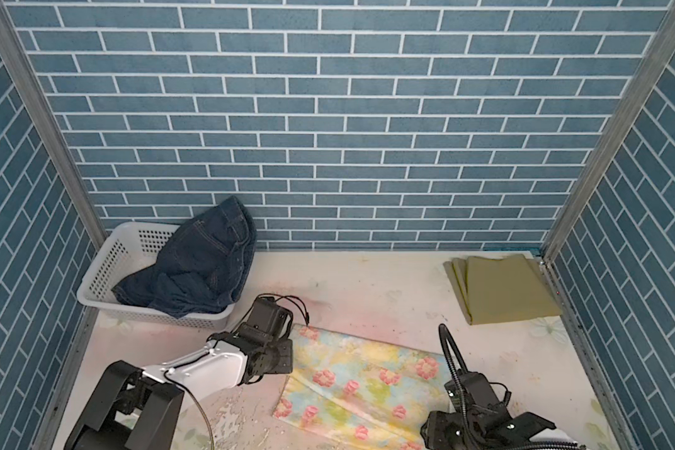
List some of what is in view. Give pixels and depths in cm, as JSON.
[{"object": "olive green skirt", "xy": [514, 287], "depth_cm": 113.2}, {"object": "blue denim skirt", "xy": [207, 261], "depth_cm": 116.5}]
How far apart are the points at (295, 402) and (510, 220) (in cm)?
73.6
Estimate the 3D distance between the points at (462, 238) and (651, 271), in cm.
44.8
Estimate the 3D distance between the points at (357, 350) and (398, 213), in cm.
38.7
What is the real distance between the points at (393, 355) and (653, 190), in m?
0.603
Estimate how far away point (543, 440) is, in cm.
60.1
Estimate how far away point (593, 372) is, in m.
1.068
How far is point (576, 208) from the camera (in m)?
1.147
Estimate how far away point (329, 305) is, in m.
1.129
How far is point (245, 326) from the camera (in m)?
0.771
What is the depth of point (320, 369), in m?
0.995
